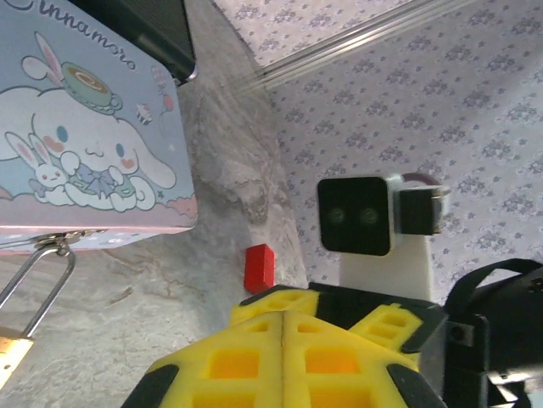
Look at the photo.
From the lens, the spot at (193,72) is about 32 cm away.
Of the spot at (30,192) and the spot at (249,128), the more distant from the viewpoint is the spot at (249,128).
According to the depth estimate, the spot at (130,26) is 26 cm from the camera.
